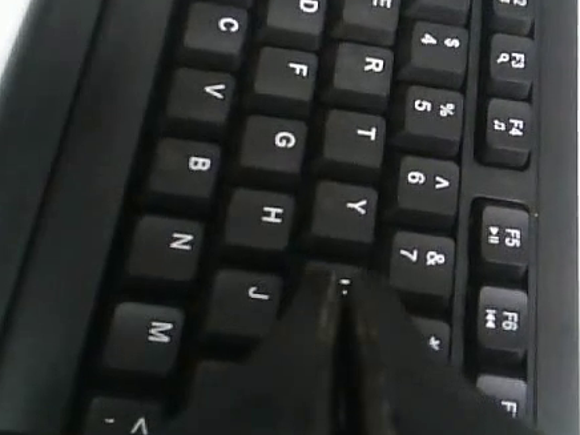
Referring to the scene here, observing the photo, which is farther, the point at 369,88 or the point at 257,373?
the point at 369,88

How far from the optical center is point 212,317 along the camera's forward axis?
141mm

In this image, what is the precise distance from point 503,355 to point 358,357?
0.064m

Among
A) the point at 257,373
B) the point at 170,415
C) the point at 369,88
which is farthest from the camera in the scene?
the point at 369,88

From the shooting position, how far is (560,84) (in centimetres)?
16.5

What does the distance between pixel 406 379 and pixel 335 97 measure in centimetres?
9.4

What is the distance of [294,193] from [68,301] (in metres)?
0.053

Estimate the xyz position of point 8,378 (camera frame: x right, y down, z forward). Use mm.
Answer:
(-55, 32, 138)

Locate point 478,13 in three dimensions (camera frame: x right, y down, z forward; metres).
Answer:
(0.050, -0.054, 0.169)

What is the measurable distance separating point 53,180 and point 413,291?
0.084m

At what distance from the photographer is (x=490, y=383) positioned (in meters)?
0.140

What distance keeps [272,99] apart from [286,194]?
0.025 metres

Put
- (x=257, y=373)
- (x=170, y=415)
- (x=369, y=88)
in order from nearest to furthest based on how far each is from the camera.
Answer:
(x=257, y=373) → (x=170, y=415) → (x=369, y=88)

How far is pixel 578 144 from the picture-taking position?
0.161 metres

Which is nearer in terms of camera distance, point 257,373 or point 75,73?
point 257,373

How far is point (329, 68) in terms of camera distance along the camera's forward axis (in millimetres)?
161

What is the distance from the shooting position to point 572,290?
0.150 metres

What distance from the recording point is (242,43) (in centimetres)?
16.2

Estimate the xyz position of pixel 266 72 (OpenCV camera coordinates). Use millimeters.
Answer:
(-6, -35, 159)

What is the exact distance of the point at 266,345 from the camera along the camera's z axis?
0.292ft

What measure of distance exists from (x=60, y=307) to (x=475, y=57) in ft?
0.378

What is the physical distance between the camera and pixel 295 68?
6.29 inches
